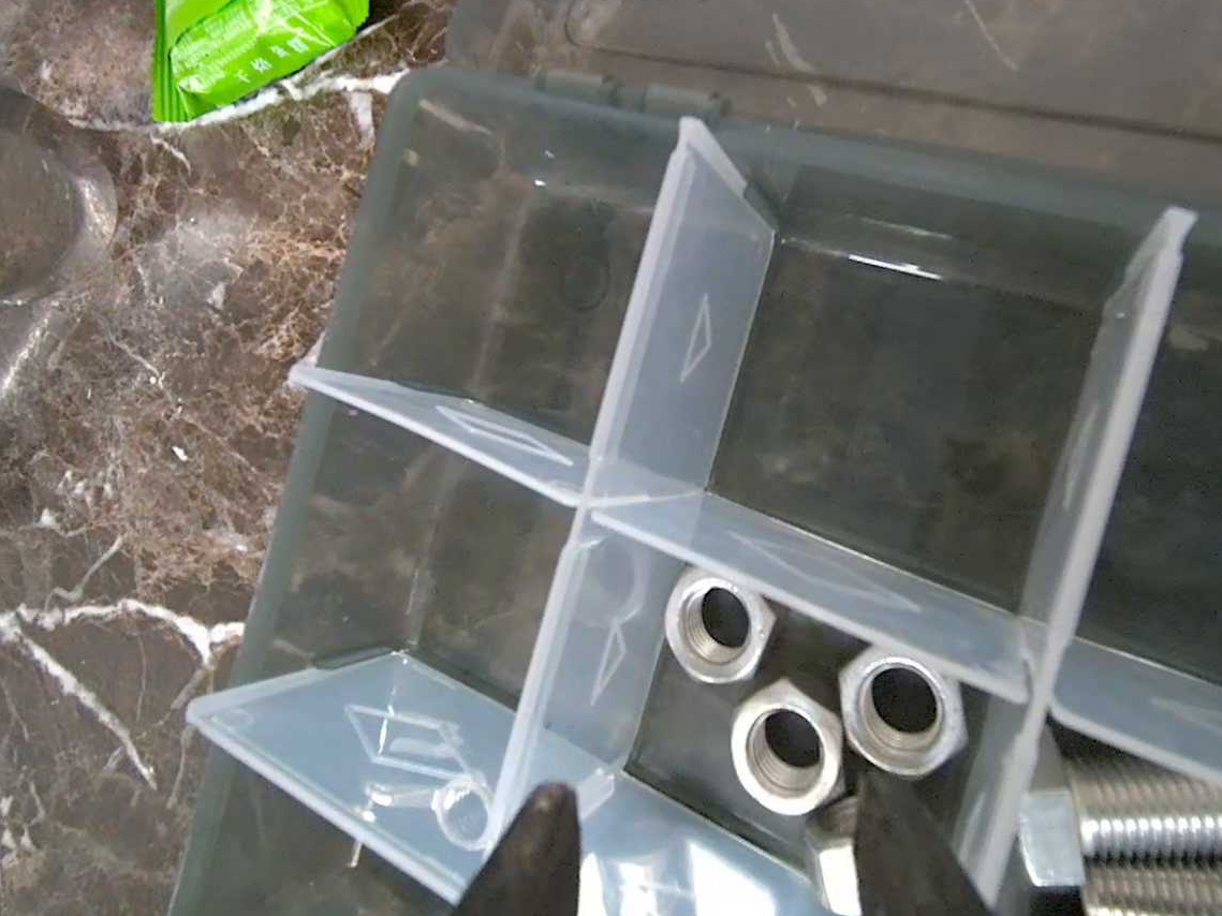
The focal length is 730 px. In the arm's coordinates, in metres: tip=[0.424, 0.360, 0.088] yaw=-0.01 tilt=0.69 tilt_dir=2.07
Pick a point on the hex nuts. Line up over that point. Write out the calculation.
Hex nuts: at (789, 751)
Where the gripper would land: (820, 701)
Offset right in the image ≈ -0.008 m
Offset up in the image ≈ -0.012 m
Image right, in the arm's axes = (cos(yaw), sin(yaw)) = (cos(-0.01), sin(-0.01)) = (1.000, -0.010)
Image up, in the arm's axes = (-sin(yaw), cos(yaw)) = (0.010, 1.000)
Move = offset right * image right + offset up * image up = -0.008 * (1.000, -0.010) + (-0.012) * (0.010, 1.000) = (-0.008, -0.012) m
New position = tip + move = (0.424, 0.360) + (-0.008, -0.012) = (0.416, 0.348) m
Distance to move = sqrt((-0.008)^2 + (-0.012)^2) = 0.014 m
Lined up already (within 0.02 m)? 0.014 < 0.02, so yes
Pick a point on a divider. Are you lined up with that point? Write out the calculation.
Divider: at (694, 325)
Where the gripper would land: (820, 701)
Offset right in the image ≈ -0.017 m
Offset up in the image ≈ 0.071 m
Image right, in the arm's axes = (cos(yaw), sin(yaw)) = (cos(-0.01), sin(-0.01)) = (1.000, -0.010)
Image up, in the arm's axes = (-sin(yaw), cos(yaw)) = (0.010, 1.000)
Move = offset right * image right + offset up * image up = -0.017 * (1.000, -0.010) + 0.071 * (0.010, 1.000) = (-0.016, 0.071) m
New position = tip + move = (0.424, 0.360) + (-0.016, 0.071) = (0.408, 0.431) m
Distance to move = sqrt((-0.016)^2 + 0.071^2) = 0.073 m
Lined up (within 0.02 m)? 0.073 >= 0.02, so no
